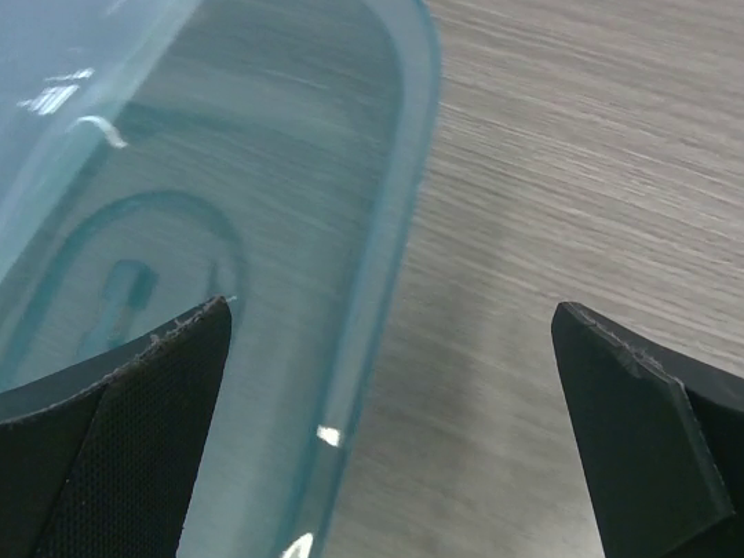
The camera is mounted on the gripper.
Checking alignment with the translucent blue bin at <204, 95>: does the arm go left or right?
(A) left
(B) right
=> A
would 400 millimeters of forward travel leave the gripper short of the translucent blue bin at <204, 95>
(A) Yes
(B) No
=> B
